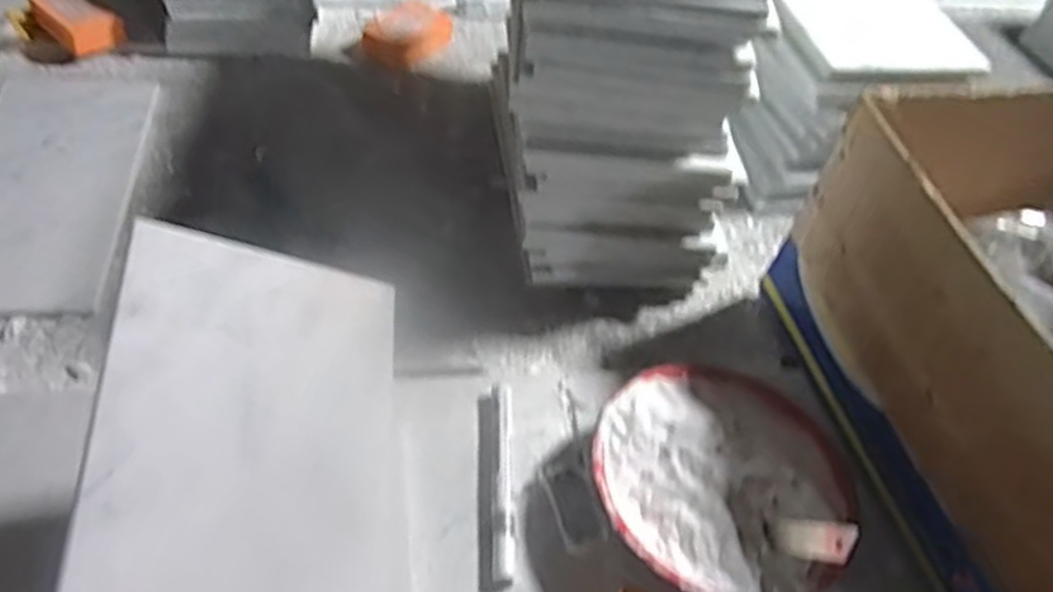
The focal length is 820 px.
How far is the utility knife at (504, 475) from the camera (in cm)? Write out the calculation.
Opposite edges: (504, 384), (503, 589)
Actual size across the view ≈ 13.9 cm
Size in the image = √((504 - 503)² + (589 - 384)²) = 205 px
Distance = focal length · actual size / size in the image = 820 · 13.9 / 205 = 55.6 cm
